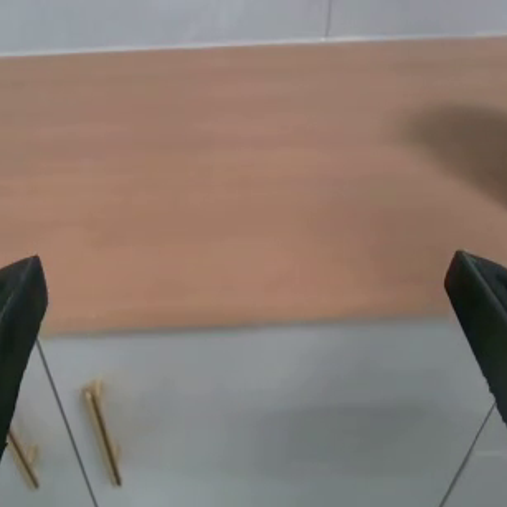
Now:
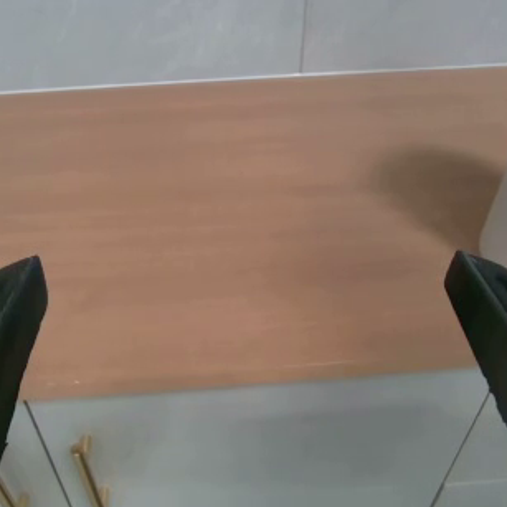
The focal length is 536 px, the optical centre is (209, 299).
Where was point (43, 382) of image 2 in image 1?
[58, 316]
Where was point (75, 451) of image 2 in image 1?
[86, 392]
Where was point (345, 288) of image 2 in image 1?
[373, 233]
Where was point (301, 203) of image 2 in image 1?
[326, 155]
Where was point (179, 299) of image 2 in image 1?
[198, 241]
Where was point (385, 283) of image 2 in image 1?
[415, 229]
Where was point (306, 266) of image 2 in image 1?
[331, 212]
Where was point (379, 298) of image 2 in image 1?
[408, 243]
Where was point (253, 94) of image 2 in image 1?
[277, 57]
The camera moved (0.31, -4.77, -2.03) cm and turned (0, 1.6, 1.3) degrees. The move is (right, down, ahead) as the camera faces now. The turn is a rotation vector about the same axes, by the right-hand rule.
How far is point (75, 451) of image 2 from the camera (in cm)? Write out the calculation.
Same point in image 1: (86, 392)
Lens distortion: small
Without the rotation = (86, 392) rotated by (0, -1.6, -1.3) degrees = (72, 396)
Disparity in y = 396 - 451 = -55 px
Pixels from centre = 396 - 299 = 97 px
Depth = (focal length * move down - pixels from centre * move ahead) / disparity = (536 * (-4.77) - 97 * (-2.03)) / (-55) = (-2556.72 - (-196.91)) / (-55) = -2359.81 / (-55) = 42.9 cm
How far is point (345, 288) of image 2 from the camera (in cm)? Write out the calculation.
Same point in image 1: (373, 233)
Lens distortion: small
Without the rotation = (373, 233) rotated by (0, -1.6, -1.3) degrees = (355, 230)
Disparity in y = 230 - 288 = -58 px
Pixels from centre = 230 - 299 = -69 px
Depth = (focal length * move down - pixels from centre * move ahead) / disparity = (536 * (-4.77) - (-69) * (-2.03)) / (-58) = (-2556.72 - 140.07) / (-58) = -2696.79 / (-58) = 46.5 cm
